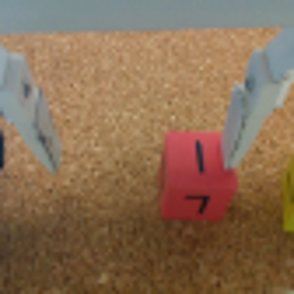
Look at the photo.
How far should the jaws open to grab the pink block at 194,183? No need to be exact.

3 cm

